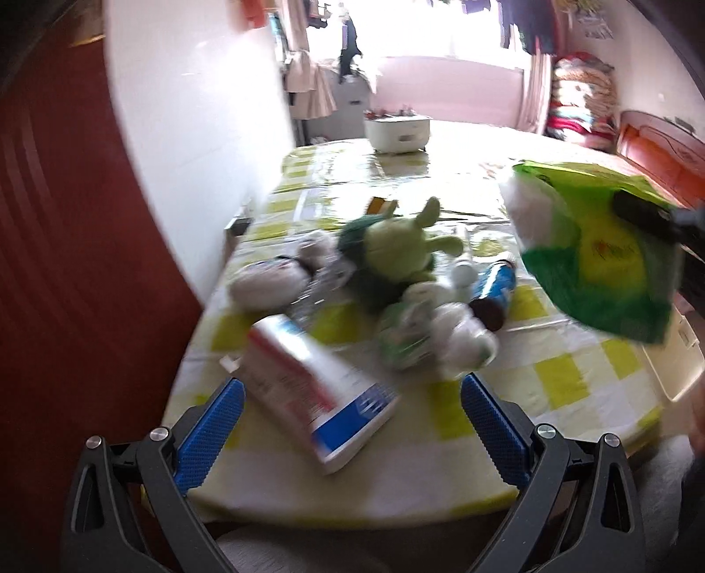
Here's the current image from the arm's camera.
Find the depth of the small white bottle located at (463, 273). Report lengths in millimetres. ~293 mm
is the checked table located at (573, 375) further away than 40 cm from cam No
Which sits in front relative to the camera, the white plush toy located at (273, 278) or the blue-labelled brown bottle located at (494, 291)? The blue-labelled brown bottle
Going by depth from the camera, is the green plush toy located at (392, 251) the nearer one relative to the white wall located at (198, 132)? Yes
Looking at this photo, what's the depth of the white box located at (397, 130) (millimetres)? ~677 mm
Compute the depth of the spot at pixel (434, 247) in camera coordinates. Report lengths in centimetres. ~23.4 cm
